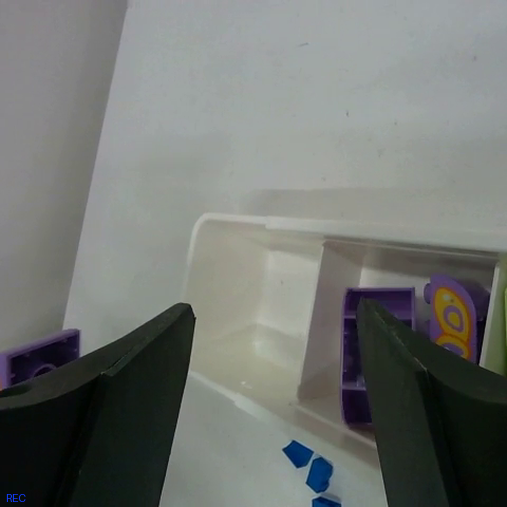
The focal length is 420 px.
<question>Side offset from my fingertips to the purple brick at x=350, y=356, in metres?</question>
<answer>0.032 m right</answer>
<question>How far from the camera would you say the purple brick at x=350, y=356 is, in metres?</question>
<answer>Around 0.184 m</answer>
